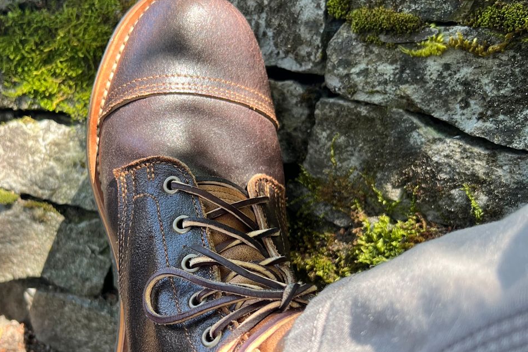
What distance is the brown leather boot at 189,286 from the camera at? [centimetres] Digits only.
29.6
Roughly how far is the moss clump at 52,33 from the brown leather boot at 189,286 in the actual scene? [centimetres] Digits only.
19.1
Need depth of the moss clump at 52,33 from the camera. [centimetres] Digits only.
38.7
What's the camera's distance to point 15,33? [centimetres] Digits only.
39.1
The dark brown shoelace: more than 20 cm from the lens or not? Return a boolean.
True
